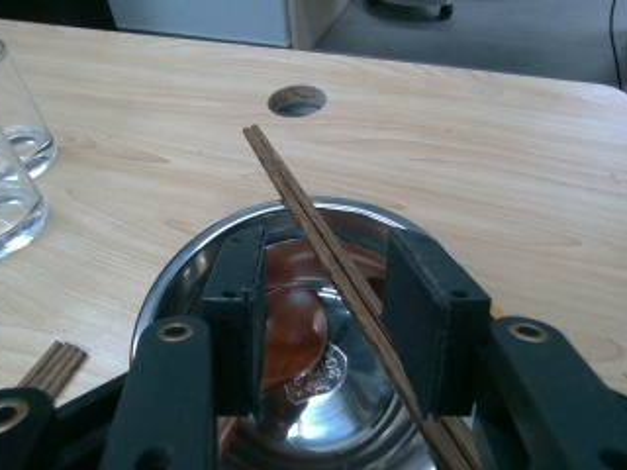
**Question:** From the camera's point of view, how much farther is the spot at (555,224) than the brown spoon @ (292,328)?
**Answer:** 6 cm

**Question:** From the camera's point of view, how much farther is the spot at (575,32) than the spot at (289,132)?
**Answer:** 127 cm

**Question:** how far between the brown spoon @ (292,328) and the spot at (289,132)
**Answer:** 18 cm

**Question:** How far back from the lens is the spot at (196,149)?
**Answer:** 32 cm

**Question:** Tell me the distance from the camera to the spot at (610,159).
**Answer:** 29 cm

**Question:** Range to the spot at (308,275)?
**Answer:** 21 cm

**Question:** How much distance separates the camera from the spot at (249,214)?
**Answer:** 20 cm

**Question:** I'm wondering how far the spot at (196,149) is from the spot at (555,224).
**Answer:** 25 cm

